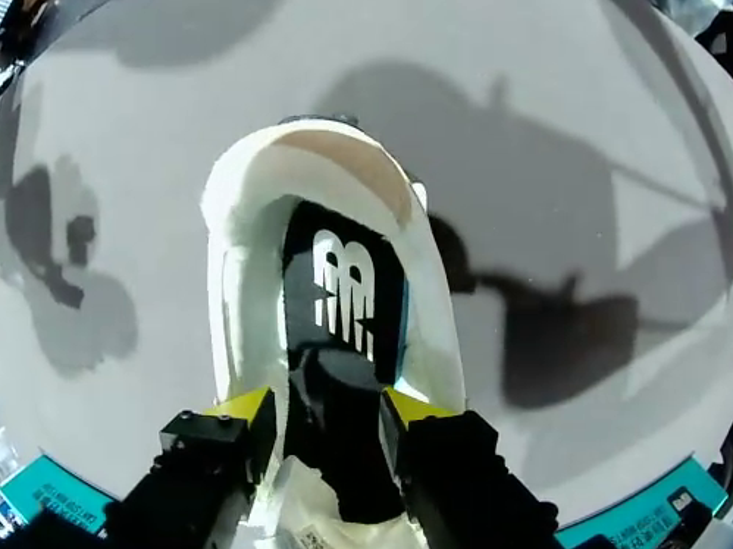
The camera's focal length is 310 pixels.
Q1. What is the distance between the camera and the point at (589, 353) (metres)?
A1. 0.185 m

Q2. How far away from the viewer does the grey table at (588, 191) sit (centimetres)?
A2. 16.6 cm

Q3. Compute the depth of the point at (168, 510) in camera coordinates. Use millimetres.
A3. 44 mm

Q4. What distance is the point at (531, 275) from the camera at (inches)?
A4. 7.0 in

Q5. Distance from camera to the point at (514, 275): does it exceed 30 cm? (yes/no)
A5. no

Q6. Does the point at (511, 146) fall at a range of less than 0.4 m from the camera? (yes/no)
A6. yes

